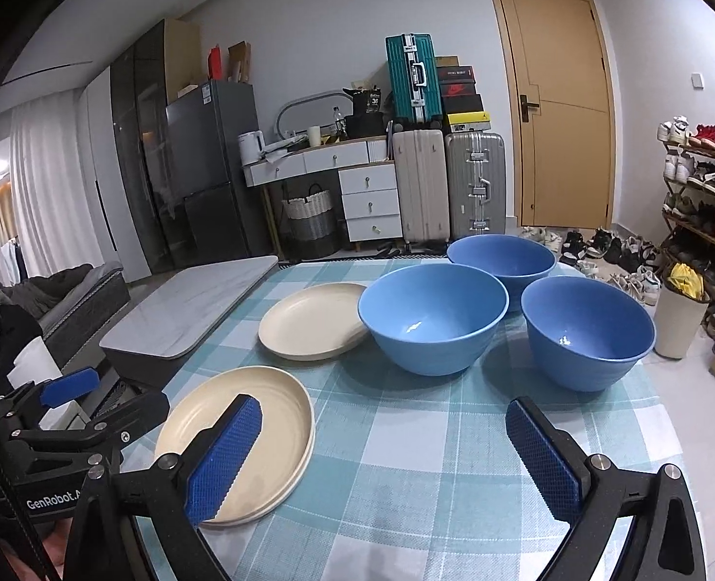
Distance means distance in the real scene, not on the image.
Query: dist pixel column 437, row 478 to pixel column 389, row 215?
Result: 1667 mm
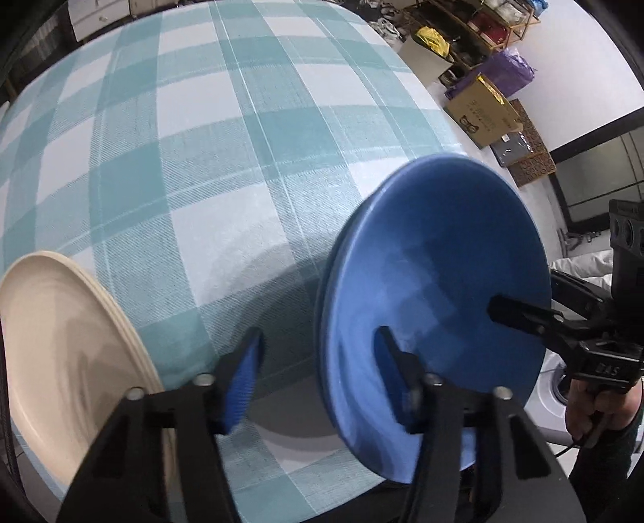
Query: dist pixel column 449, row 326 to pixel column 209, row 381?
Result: 161 mm
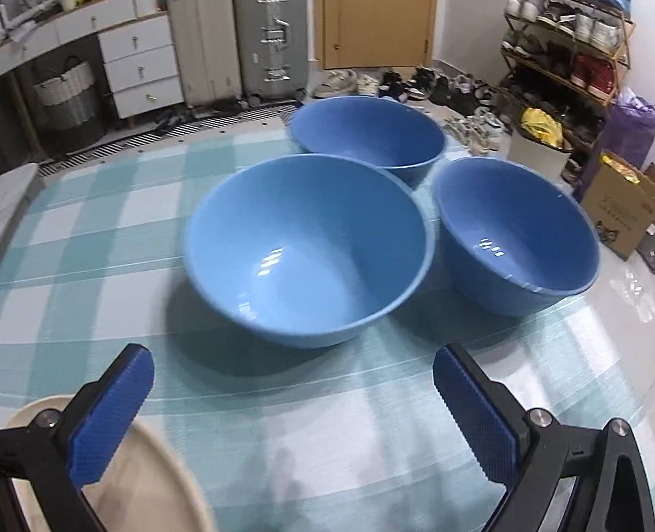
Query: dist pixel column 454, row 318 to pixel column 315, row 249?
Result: 136 mm
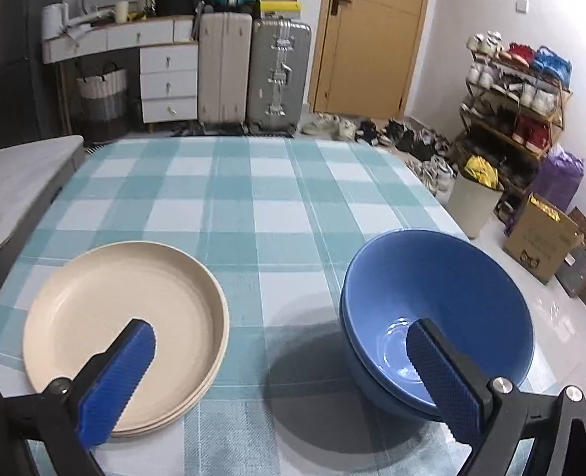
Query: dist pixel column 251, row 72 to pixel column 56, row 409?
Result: 1802 mm
